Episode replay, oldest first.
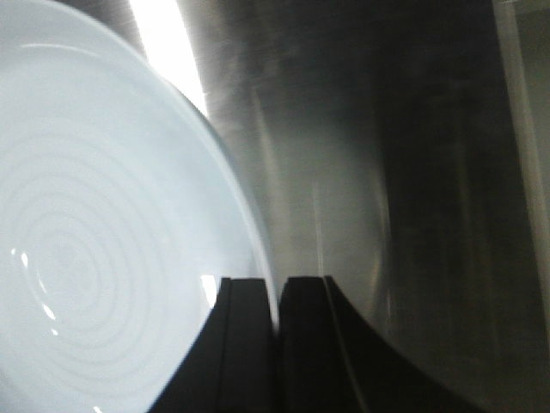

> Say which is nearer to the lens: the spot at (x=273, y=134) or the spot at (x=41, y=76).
spot at (x=41, y=76)
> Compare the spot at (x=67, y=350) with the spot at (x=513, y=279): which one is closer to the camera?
spot at (x=67, y=350)
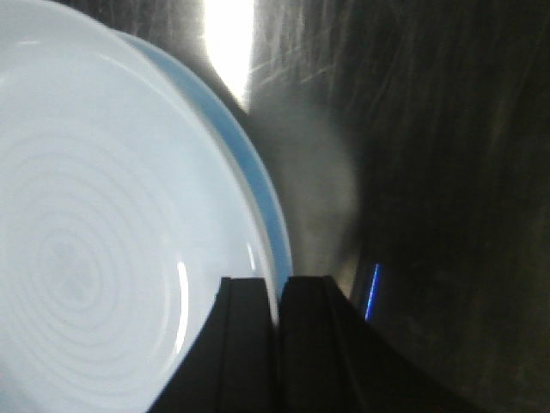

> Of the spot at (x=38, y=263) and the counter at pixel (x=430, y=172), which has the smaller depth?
counter at pixel (x=430, y=172)
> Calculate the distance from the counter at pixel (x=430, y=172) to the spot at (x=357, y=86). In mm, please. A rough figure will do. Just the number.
38
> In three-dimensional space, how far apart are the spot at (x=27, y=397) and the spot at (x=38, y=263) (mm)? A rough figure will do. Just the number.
54
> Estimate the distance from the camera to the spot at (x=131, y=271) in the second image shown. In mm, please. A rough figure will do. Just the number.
159
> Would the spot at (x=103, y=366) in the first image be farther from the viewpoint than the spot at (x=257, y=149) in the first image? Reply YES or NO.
NO
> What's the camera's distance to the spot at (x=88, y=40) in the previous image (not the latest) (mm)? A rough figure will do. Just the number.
130
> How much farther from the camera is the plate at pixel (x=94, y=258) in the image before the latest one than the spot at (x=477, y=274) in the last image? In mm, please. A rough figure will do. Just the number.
30
